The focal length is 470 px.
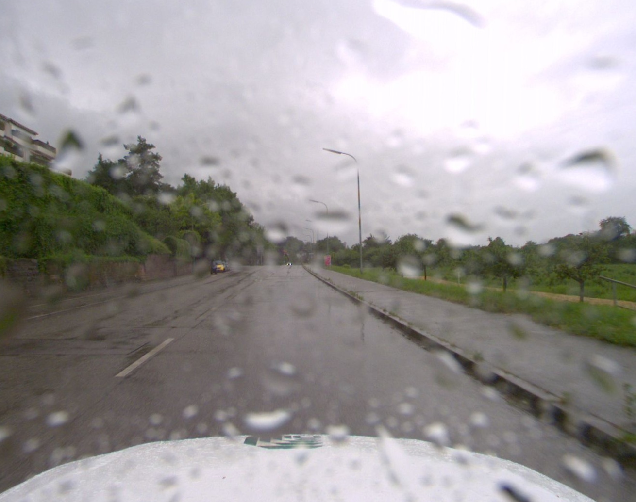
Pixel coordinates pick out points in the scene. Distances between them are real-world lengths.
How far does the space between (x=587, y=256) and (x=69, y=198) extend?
30.1 meters

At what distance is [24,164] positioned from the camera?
19.1 meters

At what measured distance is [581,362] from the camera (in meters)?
6.22

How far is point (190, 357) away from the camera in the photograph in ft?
23.1

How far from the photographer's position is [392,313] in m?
11.8

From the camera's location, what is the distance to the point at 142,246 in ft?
99.9

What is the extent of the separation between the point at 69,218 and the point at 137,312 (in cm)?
1150

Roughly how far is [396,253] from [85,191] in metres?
54.8

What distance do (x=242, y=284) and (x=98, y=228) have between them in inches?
336

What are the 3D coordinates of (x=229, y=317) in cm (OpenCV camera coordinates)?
(-238, 172, 1206)

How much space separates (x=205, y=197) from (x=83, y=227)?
2009 inches

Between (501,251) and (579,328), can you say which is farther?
(501,251)

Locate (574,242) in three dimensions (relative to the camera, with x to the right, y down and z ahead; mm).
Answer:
(16060, -536, 31725)

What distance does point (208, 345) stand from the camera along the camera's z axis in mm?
8173

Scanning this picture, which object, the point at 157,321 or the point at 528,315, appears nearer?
the point at 528,315

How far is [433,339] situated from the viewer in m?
8.34

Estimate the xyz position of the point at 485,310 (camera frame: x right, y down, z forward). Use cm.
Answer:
(388, 140, 1162)

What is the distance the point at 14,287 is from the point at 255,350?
12557 mm

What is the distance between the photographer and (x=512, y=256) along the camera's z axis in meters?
39.6

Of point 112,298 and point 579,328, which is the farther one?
point 112,298

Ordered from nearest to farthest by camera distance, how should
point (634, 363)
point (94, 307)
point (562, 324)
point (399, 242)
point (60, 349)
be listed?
point (634, 363)
point (60, 349)
point (562, 324)
point (94, 307)
point (399, 242)

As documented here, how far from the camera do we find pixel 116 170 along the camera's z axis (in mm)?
65303

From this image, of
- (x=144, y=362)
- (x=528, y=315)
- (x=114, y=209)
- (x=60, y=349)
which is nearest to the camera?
(x=144, y=362)
